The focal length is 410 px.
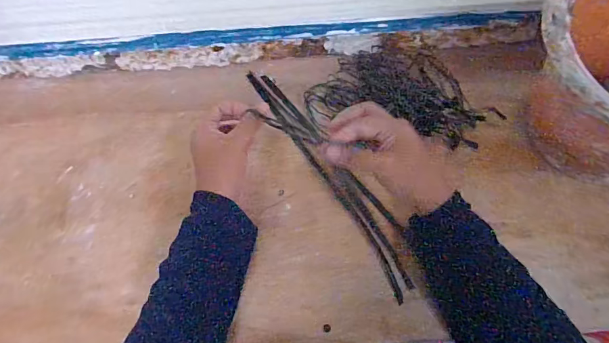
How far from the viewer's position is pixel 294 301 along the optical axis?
0.420 meters

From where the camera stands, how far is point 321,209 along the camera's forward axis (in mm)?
462

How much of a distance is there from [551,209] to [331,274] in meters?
0.251

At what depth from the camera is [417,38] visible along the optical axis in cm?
54.9

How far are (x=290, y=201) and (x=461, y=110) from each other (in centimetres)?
23.4

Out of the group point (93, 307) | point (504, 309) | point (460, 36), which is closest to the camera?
point (504, 309)

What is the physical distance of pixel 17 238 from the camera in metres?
0.456

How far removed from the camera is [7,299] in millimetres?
431

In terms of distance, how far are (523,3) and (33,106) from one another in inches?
24.96

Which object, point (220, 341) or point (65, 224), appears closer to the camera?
point (220, 341)

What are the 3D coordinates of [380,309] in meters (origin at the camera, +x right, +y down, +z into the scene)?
(0.078, 0.141, 0.416)

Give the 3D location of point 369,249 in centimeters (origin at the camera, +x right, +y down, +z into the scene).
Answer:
(7.0, 8.3, 43.6)

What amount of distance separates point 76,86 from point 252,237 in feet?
1.092

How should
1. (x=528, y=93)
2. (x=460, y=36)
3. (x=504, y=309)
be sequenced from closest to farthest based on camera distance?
(x=504, y=309) < (x=528, y=93) < (x=460, y=36)

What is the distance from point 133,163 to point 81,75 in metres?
0.170

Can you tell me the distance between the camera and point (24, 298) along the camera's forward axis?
432 mm

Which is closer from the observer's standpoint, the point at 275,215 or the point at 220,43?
the point at 275,215

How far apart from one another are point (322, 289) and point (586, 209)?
0.293 meters

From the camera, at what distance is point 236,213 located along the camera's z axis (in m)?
0.415

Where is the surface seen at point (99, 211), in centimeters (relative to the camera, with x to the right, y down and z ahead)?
(-23.5, 4.5, 46.6)

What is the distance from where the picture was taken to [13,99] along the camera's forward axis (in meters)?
0.536

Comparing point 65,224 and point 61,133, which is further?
point 61,133

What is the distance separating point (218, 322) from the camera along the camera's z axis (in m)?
0.397
